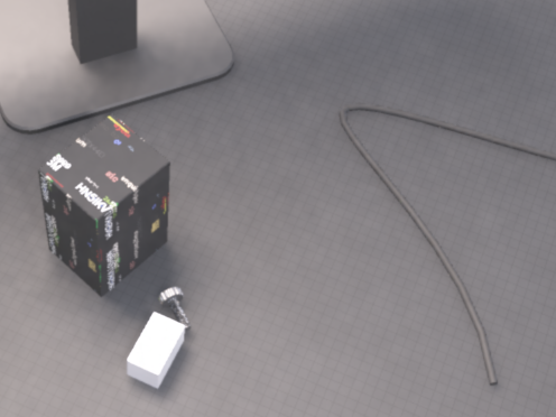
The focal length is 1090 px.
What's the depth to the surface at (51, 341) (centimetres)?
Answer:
I'd estimate 84 cm.
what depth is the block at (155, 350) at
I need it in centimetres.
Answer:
Its depth is about 82 cm.
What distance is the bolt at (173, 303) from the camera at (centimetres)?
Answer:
It's 85 cm away.
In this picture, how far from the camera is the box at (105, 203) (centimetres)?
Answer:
78 cm from the camera.
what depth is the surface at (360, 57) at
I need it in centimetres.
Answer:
103 cm from the camera.
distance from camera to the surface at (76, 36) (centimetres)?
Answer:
Around 96 cm.
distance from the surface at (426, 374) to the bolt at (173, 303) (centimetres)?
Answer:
20 cm or so.
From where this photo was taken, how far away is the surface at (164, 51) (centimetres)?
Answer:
The depth is 100 cm.
